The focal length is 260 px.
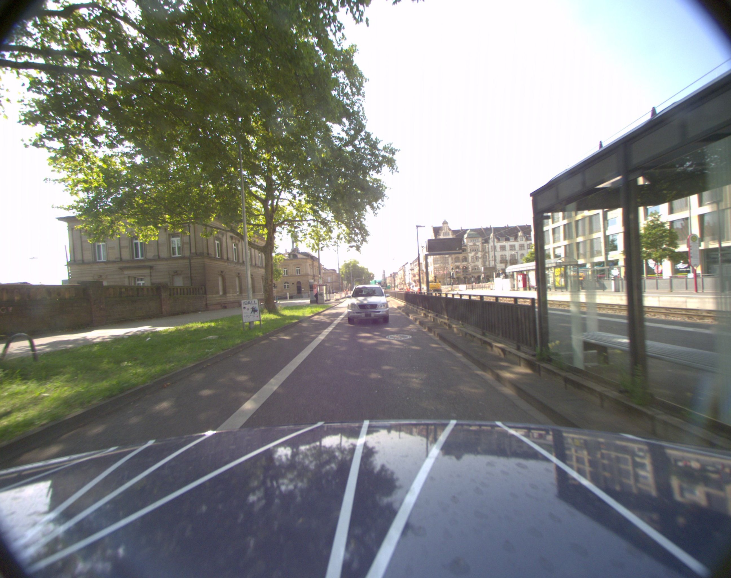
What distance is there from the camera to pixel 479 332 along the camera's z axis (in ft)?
20.2

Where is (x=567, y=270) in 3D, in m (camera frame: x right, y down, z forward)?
(2.52, -0.27, 3.22)

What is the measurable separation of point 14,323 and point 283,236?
17.5 m

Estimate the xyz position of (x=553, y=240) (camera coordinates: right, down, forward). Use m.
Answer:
(36.08, -10.01, 49.54)

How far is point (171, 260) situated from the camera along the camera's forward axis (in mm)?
24124

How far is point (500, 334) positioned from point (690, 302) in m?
12.2

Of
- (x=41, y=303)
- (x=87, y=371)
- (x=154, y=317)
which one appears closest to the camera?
(x=87, y=371)

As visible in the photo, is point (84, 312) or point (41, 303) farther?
point (84, 312)

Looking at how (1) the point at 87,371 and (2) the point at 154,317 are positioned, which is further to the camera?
(2) the point at 154,317

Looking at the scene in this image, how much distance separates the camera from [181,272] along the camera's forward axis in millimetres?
24269

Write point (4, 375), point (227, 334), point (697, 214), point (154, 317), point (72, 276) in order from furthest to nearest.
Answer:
point (697, 214)
point (72, 276)
point (154, 317)
point (227, 334)
point (4, 375)

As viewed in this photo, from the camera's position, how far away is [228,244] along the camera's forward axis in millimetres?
28651

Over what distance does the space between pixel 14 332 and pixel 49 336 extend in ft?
3.60

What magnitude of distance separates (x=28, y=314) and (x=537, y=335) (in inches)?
773

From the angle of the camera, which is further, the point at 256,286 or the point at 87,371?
the point at 256,286

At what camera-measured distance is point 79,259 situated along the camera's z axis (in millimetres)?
24500

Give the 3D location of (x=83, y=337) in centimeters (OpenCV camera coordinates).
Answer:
(-1246, 202, 1128)

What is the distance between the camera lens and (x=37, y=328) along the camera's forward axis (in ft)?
39.2

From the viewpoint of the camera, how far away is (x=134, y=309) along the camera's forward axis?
1688 centimetres

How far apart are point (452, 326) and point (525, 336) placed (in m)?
4.12

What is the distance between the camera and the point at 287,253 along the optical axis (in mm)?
71105

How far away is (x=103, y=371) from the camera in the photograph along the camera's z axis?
5.42m

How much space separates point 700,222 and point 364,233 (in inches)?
1459
